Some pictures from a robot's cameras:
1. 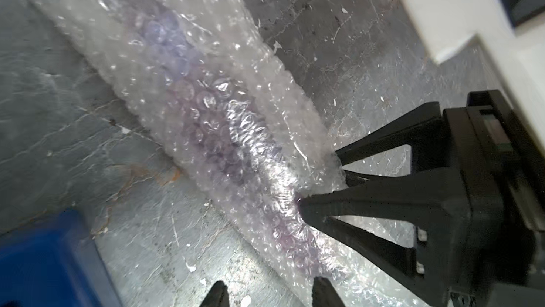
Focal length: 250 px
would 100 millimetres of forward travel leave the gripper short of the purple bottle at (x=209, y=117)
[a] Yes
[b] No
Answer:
b
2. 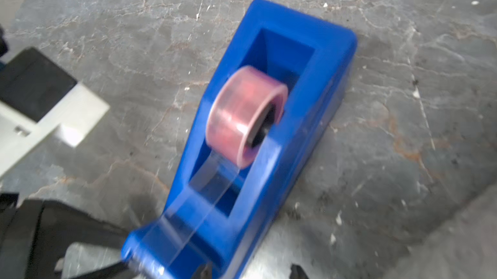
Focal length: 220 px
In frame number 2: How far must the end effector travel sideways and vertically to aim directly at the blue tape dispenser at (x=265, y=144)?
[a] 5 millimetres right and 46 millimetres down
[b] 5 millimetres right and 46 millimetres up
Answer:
b
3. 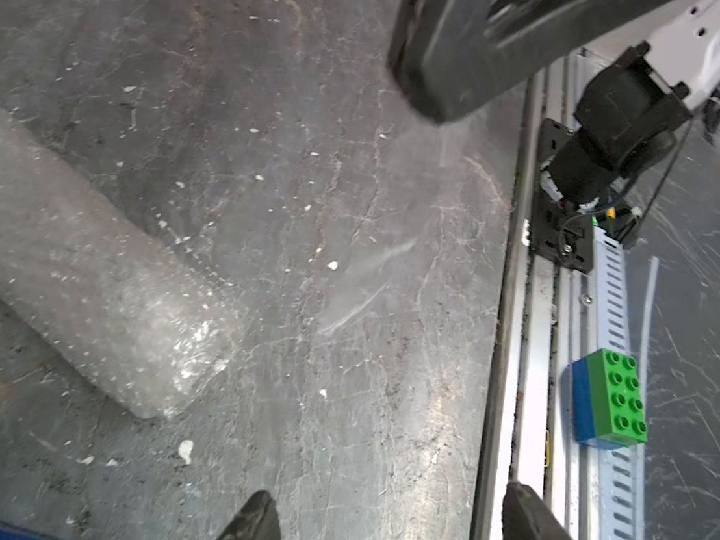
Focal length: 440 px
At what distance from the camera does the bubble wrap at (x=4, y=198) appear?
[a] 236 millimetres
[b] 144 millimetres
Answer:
a
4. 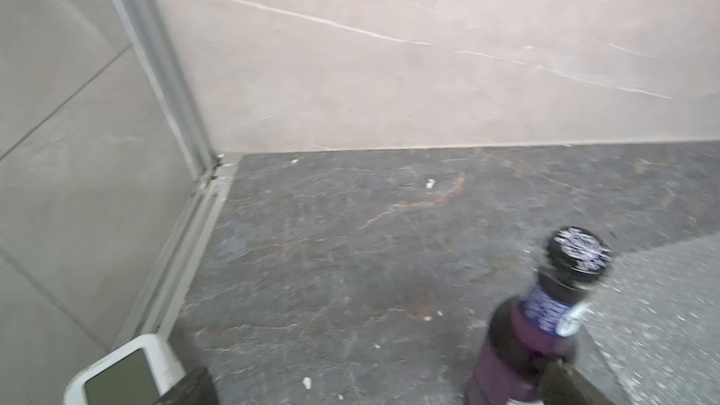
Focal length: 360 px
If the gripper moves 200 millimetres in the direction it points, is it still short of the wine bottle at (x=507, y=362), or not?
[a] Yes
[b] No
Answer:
b
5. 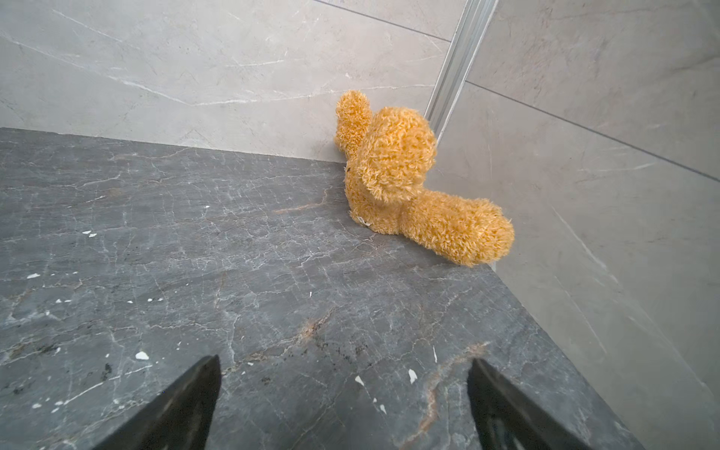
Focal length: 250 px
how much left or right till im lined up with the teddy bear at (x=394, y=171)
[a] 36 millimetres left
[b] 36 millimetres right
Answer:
b
